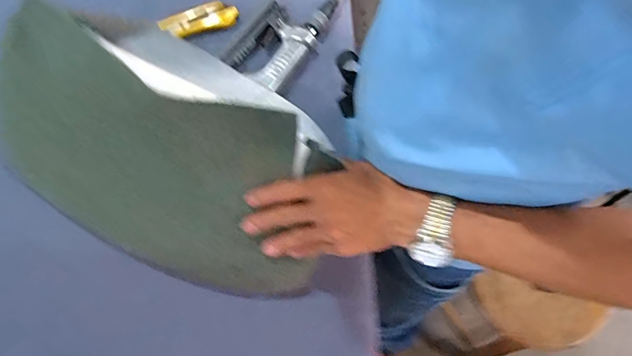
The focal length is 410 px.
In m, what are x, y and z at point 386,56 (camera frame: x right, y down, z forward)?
(0.058, -0.099, 0.331)

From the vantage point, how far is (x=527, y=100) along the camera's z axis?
0.233m

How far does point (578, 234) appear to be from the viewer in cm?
29.9

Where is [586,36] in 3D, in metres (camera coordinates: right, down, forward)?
(0.126, -0.066, 0.183)

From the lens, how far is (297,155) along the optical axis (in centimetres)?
41.8

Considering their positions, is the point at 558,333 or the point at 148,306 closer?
the point at 148,306

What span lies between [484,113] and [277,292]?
32.7 cm

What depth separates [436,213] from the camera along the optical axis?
1.159ft

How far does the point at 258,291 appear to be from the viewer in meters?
0.488

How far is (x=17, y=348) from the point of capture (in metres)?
0.589

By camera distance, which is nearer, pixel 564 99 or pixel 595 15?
pixel 595 15

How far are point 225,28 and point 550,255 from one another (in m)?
0.543

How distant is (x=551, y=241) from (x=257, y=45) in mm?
474

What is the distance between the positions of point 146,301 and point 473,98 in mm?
584

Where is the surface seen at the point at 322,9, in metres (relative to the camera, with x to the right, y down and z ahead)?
(0.010, -0.256, 0.626)

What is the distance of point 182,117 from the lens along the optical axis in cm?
40.3

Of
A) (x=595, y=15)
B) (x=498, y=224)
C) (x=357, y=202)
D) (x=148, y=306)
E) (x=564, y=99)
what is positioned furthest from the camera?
(x=148, y=306)

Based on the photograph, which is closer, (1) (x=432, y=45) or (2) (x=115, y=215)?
(1) (x=432, y=45)

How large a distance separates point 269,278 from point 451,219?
23.2 centimetres

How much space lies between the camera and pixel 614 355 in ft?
3.712

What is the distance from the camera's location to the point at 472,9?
24.0 cm

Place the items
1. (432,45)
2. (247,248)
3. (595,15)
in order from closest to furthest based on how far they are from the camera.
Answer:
(595,15) → (432,45) → (247,248)

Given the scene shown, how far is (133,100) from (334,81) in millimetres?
307
